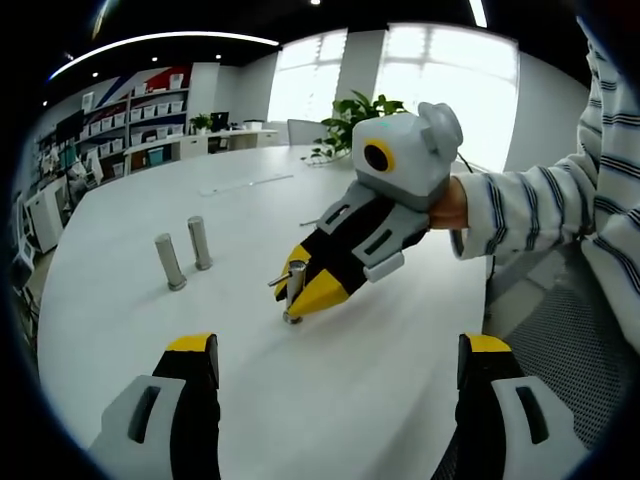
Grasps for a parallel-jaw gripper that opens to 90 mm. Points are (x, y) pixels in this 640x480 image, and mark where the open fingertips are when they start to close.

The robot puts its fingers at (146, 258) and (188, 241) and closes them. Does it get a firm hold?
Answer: No

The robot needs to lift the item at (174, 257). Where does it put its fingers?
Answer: [[158, 272], [179, 250]]

